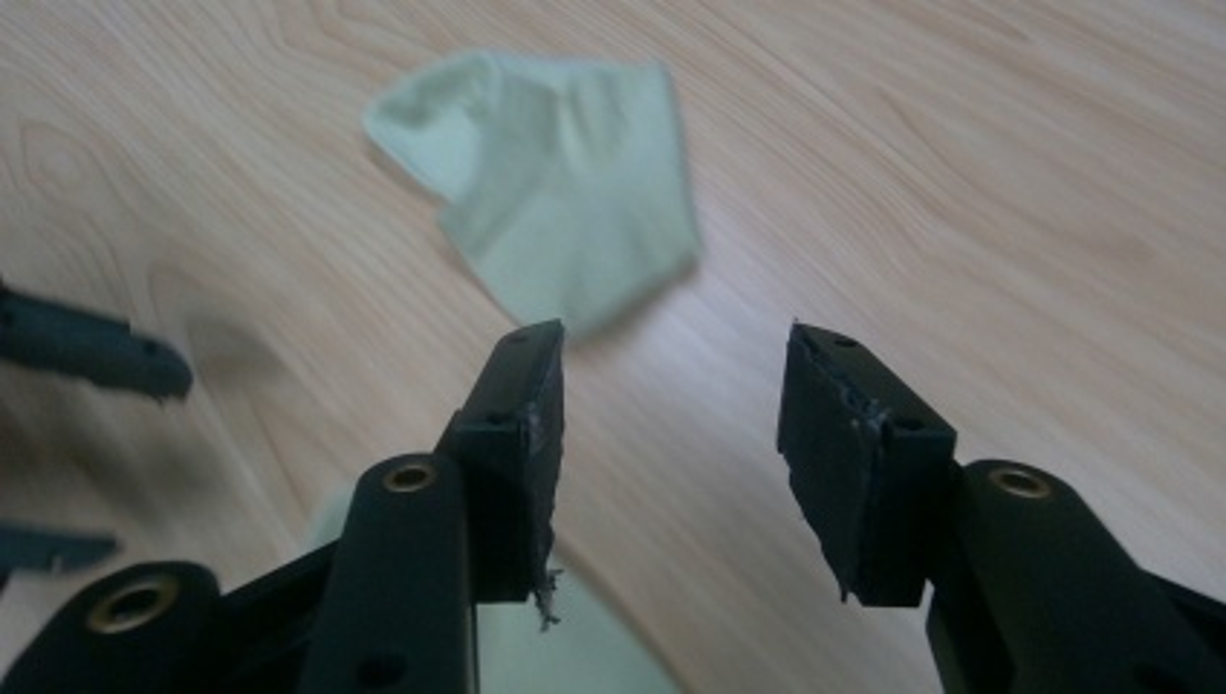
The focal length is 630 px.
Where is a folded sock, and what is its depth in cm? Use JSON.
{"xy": [559, 186], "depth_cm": 20.2}
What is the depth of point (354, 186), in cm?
22.1
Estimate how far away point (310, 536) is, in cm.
17.3
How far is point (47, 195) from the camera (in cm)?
22.7
